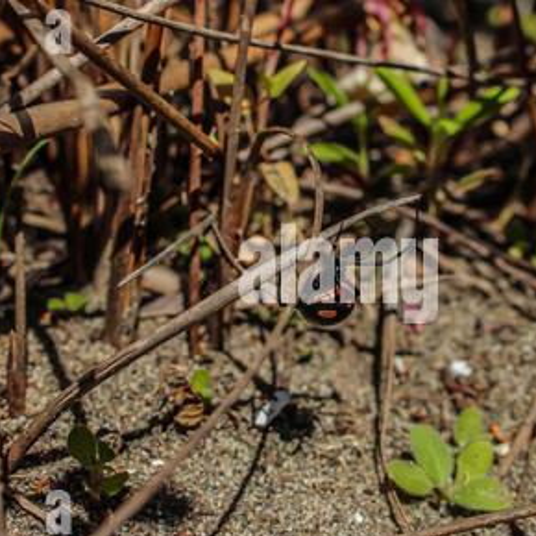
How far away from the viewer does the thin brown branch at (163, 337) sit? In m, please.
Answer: 0.159
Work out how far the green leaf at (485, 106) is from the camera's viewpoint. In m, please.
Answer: 0.207
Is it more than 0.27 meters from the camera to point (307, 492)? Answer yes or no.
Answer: no
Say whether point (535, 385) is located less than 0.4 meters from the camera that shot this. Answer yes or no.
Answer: yes
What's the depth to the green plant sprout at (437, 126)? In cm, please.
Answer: 20.9
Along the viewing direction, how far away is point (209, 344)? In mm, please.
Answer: 198
